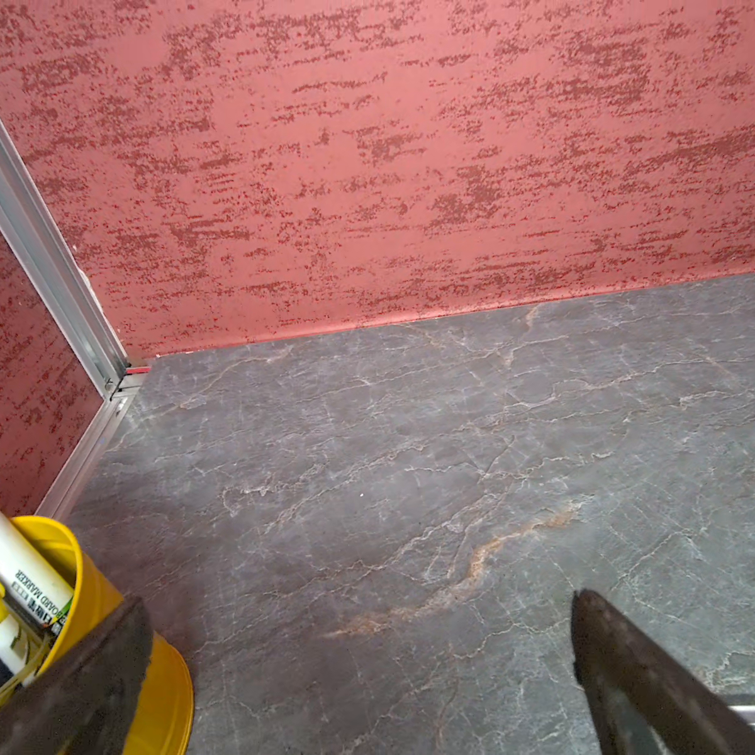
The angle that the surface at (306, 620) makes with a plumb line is 90 deg.
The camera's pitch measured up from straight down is 52 deg.
